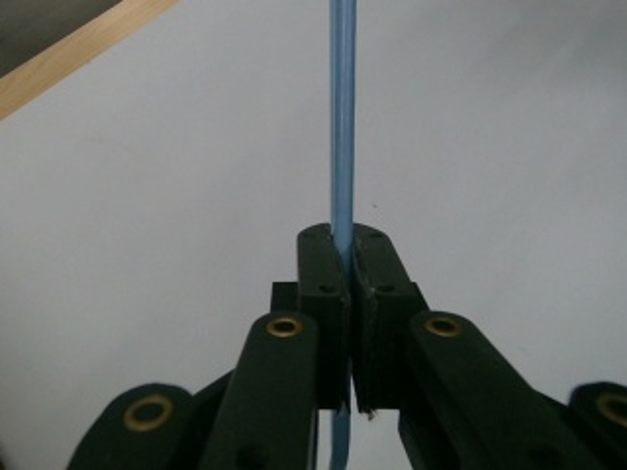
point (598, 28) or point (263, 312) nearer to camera point (263, 312)
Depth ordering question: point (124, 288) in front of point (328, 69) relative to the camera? yep
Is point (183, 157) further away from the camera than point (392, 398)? yep
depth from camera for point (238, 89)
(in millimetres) 355
